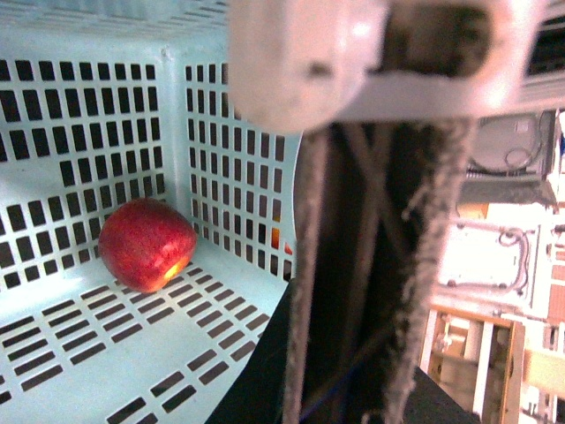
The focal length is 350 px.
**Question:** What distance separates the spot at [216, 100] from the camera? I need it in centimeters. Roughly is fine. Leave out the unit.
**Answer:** 29

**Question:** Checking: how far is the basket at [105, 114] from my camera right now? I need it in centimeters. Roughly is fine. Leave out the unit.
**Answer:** 28

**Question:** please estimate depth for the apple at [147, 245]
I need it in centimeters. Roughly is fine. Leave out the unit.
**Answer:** 25

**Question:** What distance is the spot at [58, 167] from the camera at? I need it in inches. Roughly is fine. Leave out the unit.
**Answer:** 10

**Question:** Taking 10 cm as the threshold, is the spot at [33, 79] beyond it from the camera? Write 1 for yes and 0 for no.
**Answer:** 1

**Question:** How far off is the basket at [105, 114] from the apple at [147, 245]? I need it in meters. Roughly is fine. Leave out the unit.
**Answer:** 0.12

